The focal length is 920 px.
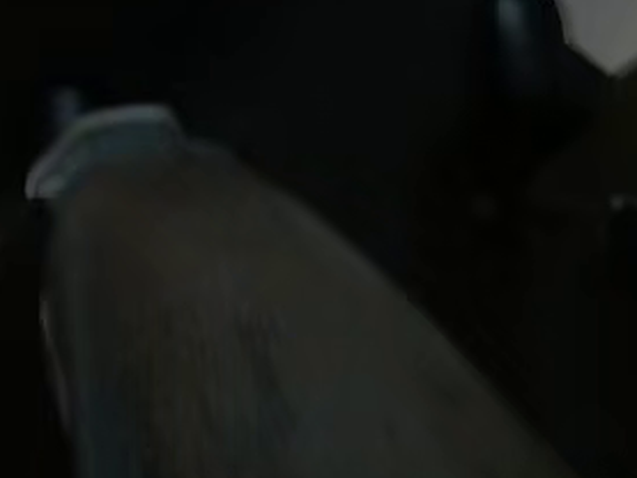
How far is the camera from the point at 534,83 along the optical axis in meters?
0.631

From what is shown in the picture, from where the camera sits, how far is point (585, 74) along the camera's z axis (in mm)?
654

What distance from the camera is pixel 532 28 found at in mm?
624

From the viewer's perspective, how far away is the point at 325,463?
0.111m
